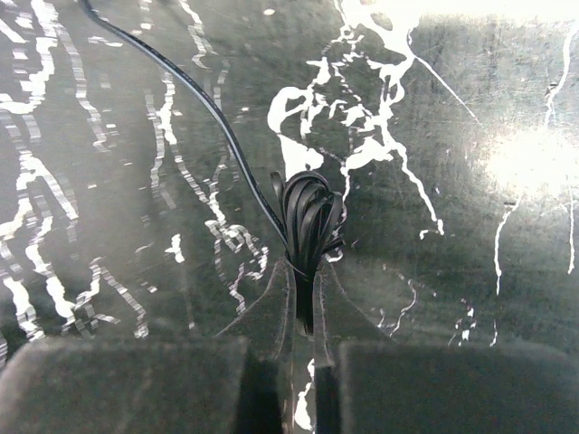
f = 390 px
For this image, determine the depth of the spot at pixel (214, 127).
177 mm.
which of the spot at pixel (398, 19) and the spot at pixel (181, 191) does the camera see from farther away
The spot at pixel (181, 191).
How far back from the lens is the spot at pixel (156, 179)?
198 mm.
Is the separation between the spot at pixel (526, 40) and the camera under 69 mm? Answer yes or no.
No.
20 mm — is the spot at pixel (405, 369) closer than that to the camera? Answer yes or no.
No.
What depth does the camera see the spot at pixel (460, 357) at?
32 mm.
